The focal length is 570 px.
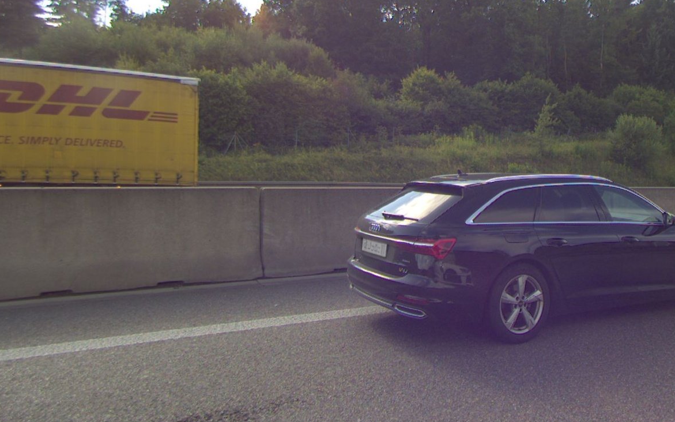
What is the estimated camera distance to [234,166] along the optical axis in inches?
729

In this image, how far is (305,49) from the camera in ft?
205

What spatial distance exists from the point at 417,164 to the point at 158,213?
27771mm

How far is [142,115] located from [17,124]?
2.99 metres

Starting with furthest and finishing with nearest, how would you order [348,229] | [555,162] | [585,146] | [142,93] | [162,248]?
[585,146] > [555,162] > [142,93] > [162,248] > [348,229]

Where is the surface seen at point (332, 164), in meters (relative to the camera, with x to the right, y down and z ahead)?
(-0.21, -2.51, 31.80)

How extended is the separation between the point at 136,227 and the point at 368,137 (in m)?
33.0

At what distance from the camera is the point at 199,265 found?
7.59m

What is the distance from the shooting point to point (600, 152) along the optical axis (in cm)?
4287

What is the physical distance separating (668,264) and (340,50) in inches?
2810

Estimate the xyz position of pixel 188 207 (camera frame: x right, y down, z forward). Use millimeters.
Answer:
(-1865, -61, 7573)

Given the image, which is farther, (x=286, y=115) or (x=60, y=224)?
(x=286, y=115)

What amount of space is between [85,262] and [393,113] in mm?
38627

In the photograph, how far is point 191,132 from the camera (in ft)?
58.7

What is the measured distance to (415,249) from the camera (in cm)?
458

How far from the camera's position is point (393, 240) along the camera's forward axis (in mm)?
4684

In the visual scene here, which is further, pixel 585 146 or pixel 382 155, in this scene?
pixel 585 146

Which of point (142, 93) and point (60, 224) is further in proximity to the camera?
point (142, 93)

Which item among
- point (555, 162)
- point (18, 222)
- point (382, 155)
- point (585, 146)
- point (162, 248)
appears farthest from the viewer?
point (585, 146)

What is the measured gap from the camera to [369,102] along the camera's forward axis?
42.5 meters

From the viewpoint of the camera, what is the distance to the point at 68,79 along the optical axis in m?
16.5

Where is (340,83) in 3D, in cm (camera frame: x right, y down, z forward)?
(30, -906, 4186)

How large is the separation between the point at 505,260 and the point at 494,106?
47.0 metres
